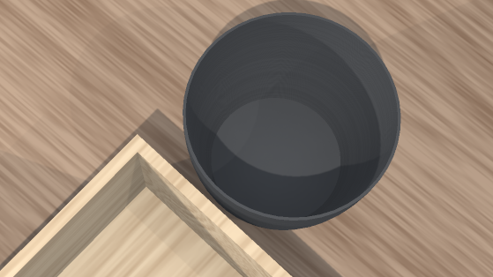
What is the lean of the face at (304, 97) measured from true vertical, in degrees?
About 17°
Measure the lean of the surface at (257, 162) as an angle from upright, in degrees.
About 90°
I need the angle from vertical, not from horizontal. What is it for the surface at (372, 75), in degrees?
About 3°
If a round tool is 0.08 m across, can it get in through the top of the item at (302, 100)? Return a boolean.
True
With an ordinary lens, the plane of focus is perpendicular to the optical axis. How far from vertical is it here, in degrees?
About 73°
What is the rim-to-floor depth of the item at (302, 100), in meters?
About 0.10 m
